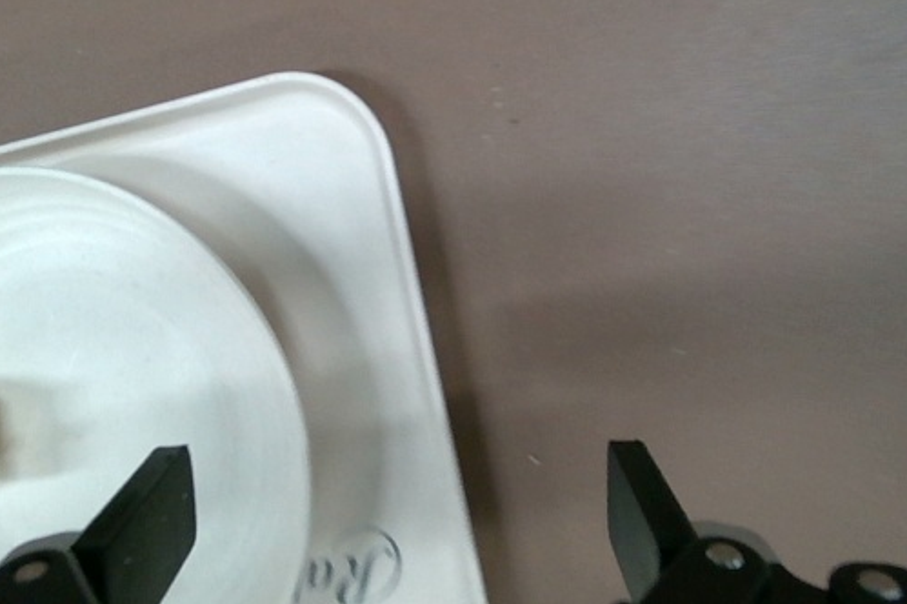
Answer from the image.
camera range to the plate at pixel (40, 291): 25.9 centimeters
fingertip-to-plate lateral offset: 13.9 centimeters left
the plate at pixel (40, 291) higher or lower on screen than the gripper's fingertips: higher
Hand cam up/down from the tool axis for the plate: up
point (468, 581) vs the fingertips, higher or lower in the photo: lower
